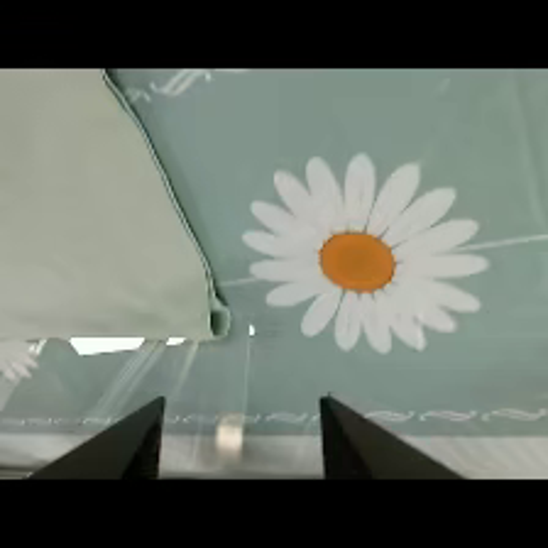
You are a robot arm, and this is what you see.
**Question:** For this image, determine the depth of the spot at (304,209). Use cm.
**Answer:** Depth: 28.6 cm.

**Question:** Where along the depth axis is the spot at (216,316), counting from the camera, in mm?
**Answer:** The camera is 351 mm from the spot at (216,316).

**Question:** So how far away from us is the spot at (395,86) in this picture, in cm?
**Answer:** I'd say 24.1 cm.

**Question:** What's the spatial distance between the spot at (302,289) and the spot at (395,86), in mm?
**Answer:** Straight line: 118 mm.

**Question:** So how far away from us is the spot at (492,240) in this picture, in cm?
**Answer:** 26.4 cm from the camera.

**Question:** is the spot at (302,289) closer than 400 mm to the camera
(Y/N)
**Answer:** Y

